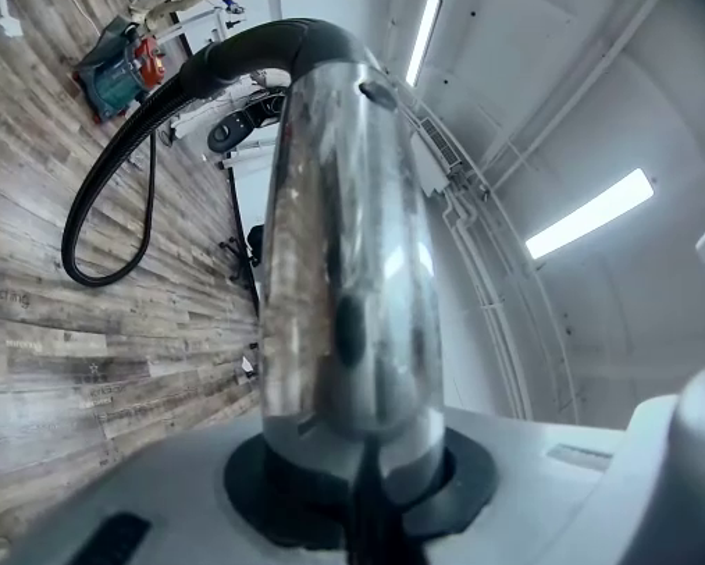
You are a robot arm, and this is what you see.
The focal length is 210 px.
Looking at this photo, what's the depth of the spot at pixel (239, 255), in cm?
~230.7 cm
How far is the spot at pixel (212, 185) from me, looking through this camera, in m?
~2.237 m
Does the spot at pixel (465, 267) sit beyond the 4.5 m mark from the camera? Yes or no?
No
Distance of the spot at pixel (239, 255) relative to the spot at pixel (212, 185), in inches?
~39.1 in
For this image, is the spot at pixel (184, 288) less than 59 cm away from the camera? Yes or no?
No
